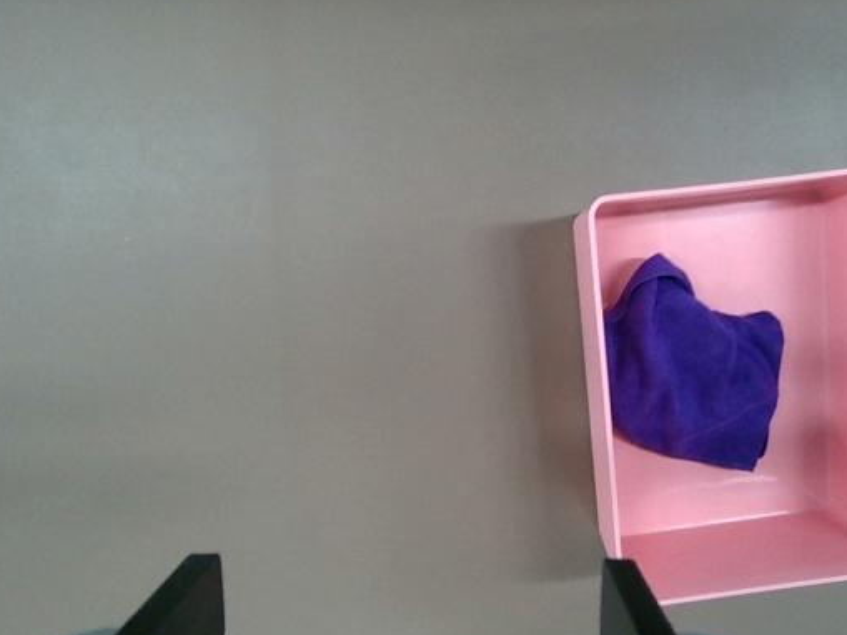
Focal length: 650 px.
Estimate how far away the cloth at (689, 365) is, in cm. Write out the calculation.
Real size: about 13.9 cm
Edges: (671, 456), (702, 303)
Size in the image = sqrt((702 - 671)^2 + (456 - 303)^2) = 156 px
Distance = focal length * real size / size in the image = 650 * 13.9 / 156 = 57.9 cm
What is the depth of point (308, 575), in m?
0.601
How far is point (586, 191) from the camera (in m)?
0.556
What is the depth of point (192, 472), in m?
0.581
